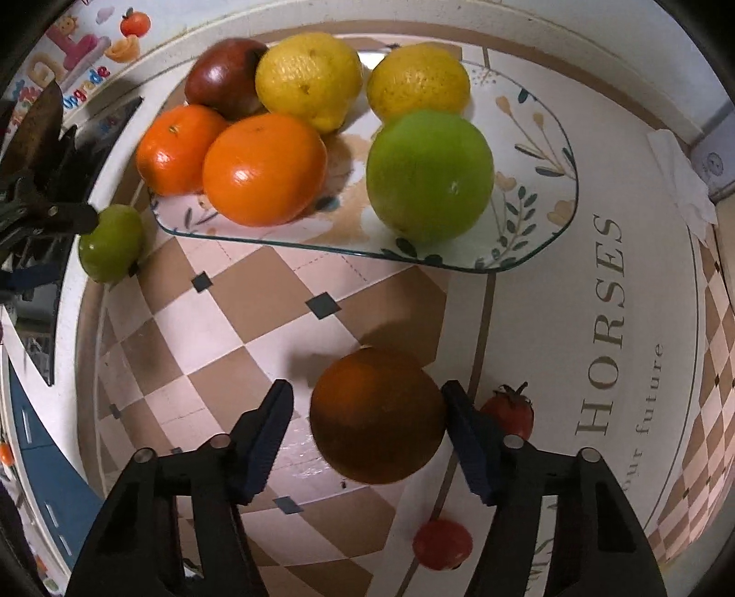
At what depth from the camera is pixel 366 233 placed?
13.0 cm

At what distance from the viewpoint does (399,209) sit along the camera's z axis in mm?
100

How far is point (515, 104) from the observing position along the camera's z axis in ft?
0.41

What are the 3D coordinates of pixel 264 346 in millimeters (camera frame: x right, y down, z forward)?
(-54, 18, 145)

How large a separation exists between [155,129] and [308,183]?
4.50 inches

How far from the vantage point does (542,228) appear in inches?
4.44

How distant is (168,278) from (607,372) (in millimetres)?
287

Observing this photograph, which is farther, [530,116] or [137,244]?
[137,244]

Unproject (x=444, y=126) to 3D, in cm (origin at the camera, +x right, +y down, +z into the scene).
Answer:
(2.8, -6.7, 8.4)

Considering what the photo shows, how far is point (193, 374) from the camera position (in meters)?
0.15

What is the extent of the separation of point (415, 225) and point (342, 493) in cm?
13.7

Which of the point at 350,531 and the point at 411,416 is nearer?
the point at 411,416

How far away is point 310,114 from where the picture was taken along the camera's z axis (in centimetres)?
12.1

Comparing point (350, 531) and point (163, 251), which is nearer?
point (350, 531)

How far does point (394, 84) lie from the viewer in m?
0.10

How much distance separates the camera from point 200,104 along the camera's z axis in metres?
0.12

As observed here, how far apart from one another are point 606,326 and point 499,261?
3.65 inches
